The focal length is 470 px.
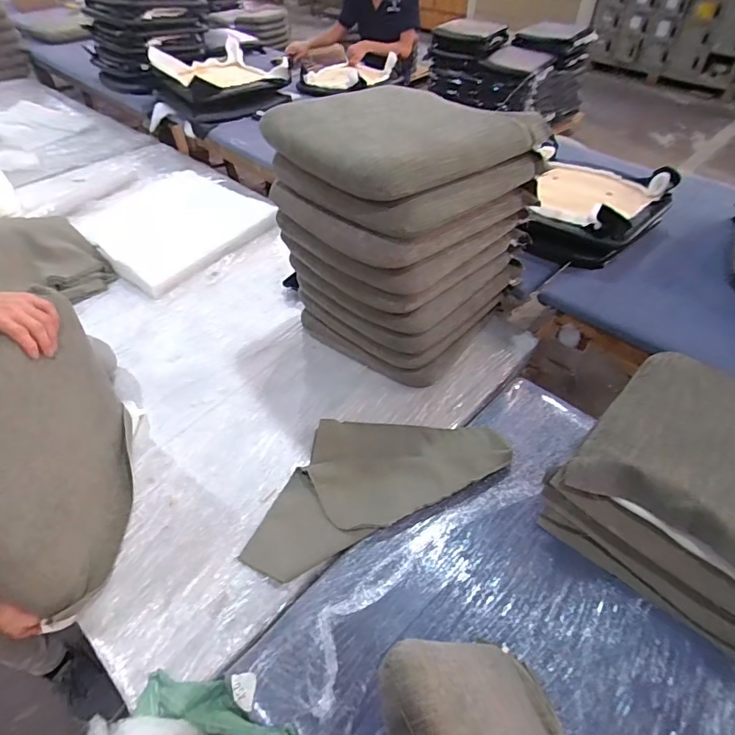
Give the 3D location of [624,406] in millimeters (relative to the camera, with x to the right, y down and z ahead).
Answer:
(504, 76, 918)

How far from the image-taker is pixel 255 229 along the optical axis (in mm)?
1620

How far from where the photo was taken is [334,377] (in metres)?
1.183

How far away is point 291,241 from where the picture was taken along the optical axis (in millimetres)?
1095

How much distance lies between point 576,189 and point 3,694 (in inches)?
80.69

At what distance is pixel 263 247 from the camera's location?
1.587m

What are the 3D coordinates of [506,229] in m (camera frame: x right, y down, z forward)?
(0.311, -0.309, 1.049)

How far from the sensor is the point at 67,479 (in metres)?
0.797

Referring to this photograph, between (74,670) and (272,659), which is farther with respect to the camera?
(74,670)

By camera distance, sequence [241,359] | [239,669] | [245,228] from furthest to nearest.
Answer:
[245,228], [241,359], [239,669]

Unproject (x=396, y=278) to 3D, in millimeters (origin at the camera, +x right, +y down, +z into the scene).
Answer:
(56, -173, 911)

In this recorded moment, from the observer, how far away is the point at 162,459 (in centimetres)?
102.8

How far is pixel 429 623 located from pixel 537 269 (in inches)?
34.86

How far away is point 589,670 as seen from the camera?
30.01 inches

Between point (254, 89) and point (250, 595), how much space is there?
2.068m

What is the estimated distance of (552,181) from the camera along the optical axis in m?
1.425

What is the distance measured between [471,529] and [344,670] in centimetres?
33.3

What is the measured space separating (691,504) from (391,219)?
684 mm

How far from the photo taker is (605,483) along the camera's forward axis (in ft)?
2.652

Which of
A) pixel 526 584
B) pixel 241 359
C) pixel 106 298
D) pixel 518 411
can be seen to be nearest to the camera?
pixel 526 584

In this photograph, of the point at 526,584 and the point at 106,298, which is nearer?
the point at 526,584

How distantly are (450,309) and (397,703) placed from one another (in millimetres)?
769

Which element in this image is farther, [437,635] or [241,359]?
[241,359]
